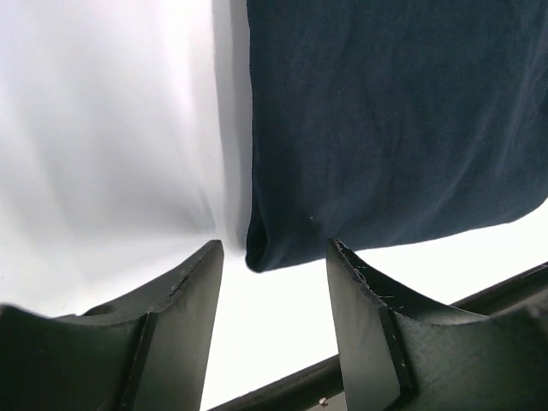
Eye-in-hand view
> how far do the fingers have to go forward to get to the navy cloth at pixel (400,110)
5.3 cm from the fingertips.
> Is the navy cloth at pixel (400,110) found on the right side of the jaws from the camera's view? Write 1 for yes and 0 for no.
1
